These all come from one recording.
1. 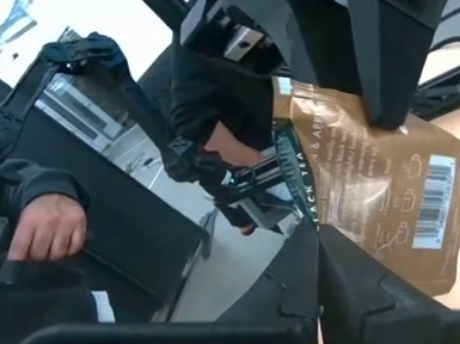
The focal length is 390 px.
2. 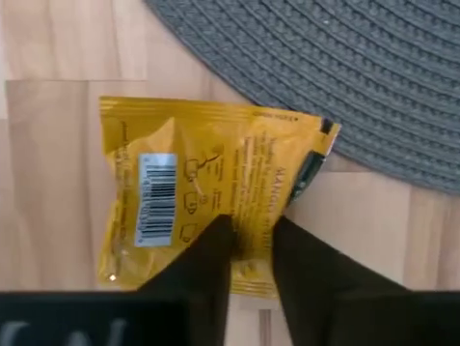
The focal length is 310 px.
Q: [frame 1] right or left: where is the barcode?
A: Right.
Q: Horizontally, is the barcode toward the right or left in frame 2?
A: Left.
